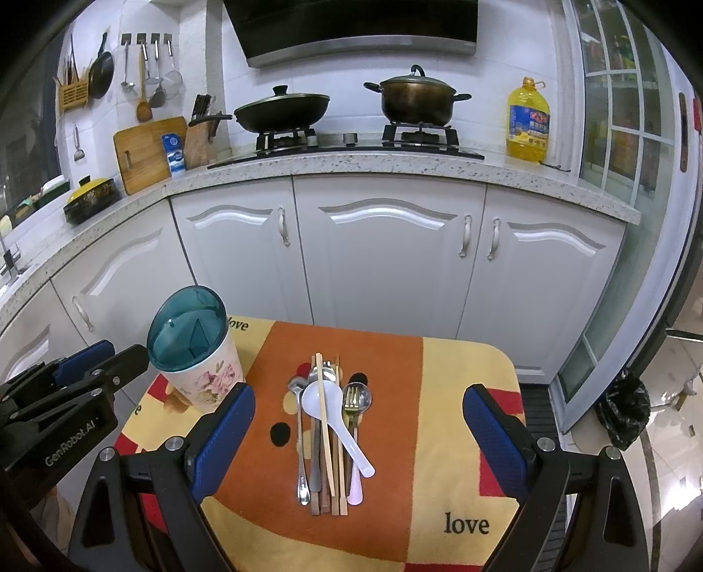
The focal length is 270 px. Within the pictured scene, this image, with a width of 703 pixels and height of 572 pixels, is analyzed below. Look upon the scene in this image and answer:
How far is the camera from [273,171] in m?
0.549

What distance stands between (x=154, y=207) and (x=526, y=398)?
1.461 metres

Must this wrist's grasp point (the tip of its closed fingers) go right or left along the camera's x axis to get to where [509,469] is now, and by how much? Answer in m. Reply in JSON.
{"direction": "right", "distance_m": 0.049}

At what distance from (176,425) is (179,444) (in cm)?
34.1

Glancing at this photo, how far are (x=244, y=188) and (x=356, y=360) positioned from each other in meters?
0.525

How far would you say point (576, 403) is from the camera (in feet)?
2.170

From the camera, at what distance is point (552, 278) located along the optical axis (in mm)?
579

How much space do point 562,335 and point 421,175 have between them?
0.667 meters

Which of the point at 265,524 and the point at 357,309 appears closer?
the point at 265,524

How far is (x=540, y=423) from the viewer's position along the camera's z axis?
0.776m

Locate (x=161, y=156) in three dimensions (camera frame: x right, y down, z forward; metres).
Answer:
(-0.797, -0.642, 0.766)

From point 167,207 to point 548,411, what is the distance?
5.057ft

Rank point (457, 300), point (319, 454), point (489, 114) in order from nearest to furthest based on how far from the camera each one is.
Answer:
point (319, 454) → point (457, 300) → point (489, 114)

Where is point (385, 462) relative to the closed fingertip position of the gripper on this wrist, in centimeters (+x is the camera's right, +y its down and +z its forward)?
(3.6, 13.8, 15.1)

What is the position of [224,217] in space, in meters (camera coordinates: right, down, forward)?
(-0.368, -0.270, 0.676)

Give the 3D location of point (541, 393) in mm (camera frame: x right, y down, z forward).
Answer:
(759, 326, 869)

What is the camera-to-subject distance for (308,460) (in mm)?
284

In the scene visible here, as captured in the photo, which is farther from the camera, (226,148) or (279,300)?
(226,148)

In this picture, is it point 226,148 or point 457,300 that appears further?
point 226,148

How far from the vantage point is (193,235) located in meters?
0.736

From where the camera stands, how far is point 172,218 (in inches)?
27.38

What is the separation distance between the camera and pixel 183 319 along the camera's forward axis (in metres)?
0.329

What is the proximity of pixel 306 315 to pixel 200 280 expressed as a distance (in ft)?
1.379

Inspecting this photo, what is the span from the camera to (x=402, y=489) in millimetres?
251

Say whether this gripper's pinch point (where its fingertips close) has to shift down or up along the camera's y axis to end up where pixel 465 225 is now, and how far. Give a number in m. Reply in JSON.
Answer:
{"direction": "up", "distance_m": 0.235}

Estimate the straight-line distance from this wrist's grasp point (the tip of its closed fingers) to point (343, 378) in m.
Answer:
0.260

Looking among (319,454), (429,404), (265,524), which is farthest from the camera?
(429,404)
